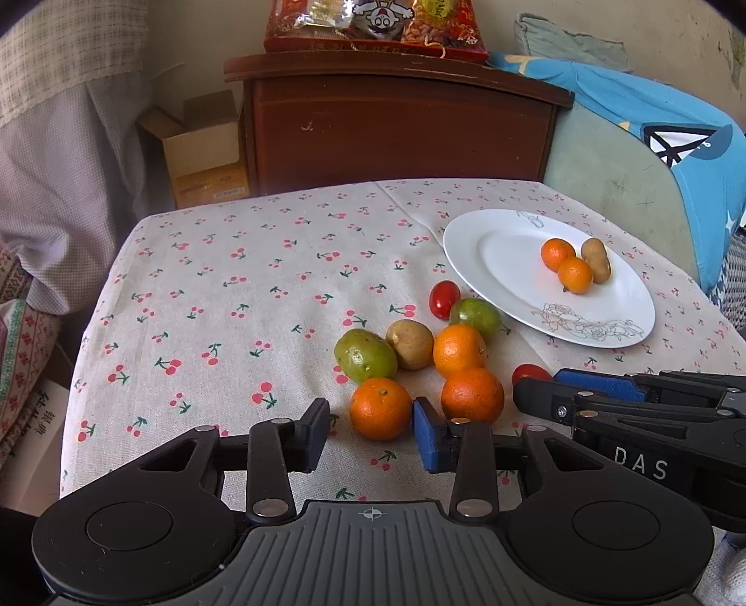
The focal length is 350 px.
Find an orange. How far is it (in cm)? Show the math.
Location: (382, 404)
Edge pixels: (380, 378), (380, 439)
Apparent span = 439 - 378 = 61 px
True span ≈ 2.8 cm
Distance from the camera = focal length × true span / apparent span = 350 × 2.8 / 61 = 16.1 cm
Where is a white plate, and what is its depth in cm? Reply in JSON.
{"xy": [493, 249], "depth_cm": 29.4}
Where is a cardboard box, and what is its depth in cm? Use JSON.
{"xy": [205, 154], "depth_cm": 44.2}
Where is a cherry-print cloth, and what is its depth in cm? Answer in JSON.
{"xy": [224, 310], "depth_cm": 22.3}
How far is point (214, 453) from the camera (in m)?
0.082
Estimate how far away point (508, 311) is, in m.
0.216
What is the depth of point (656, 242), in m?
0.326
